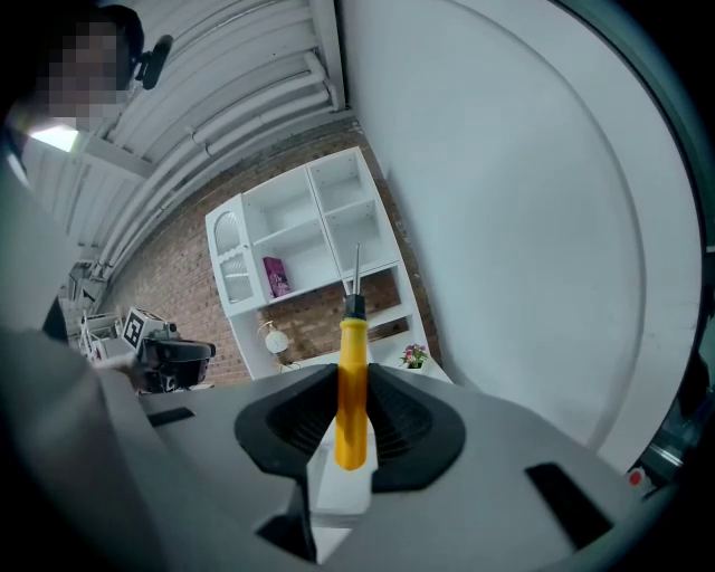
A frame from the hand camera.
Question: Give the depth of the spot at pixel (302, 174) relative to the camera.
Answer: 86.0 cm

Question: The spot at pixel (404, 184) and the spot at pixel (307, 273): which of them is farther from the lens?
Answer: The spot at pixel (307, 273)

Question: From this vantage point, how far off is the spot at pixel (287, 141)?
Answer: 114.2 cm

